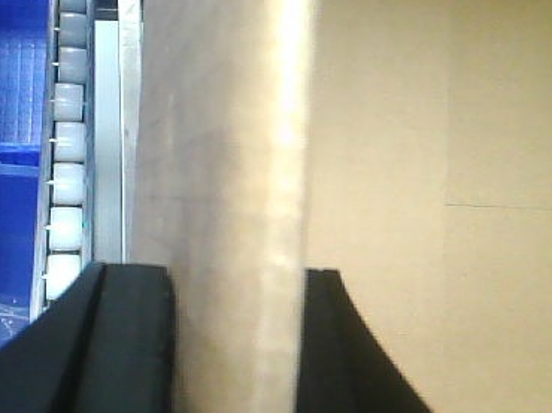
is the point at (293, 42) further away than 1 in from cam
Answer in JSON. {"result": true}
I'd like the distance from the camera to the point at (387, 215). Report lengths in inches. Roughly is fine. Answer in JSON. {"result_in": 13}
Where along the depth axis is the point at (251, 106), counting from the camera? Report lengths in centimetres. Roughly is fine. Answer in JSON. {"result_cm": 9}
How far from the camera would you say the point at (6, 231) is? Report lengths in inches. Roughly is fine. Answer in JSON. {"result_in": 41}
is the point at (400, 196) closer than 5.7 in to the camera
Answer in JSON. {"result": false}
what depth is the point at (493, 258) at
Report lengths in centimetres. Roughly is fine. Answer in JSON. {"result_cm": 36}
